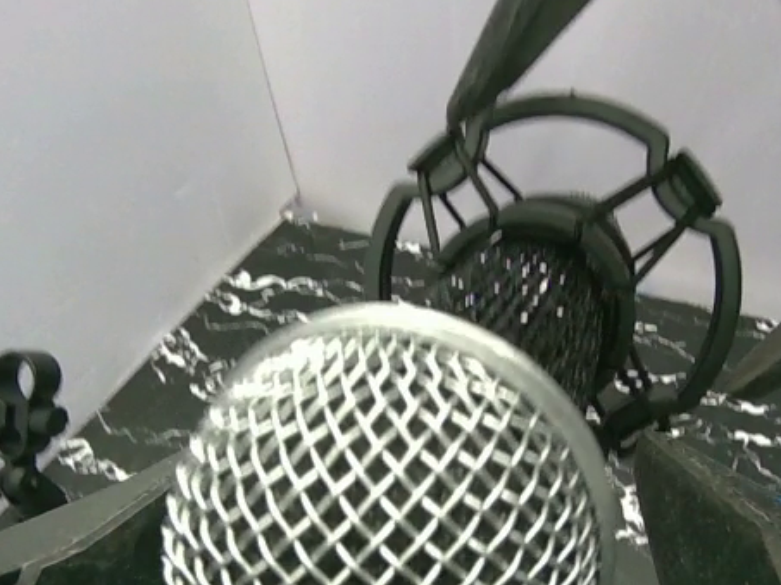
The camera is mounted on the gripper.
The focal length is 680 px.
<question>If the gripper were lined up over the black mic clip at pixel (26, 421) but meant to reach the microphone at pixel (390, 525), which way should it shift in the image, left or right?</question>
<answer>Right</answer>
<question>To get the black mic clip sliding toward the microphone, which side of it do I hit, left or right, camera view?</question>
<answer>Left</answer>
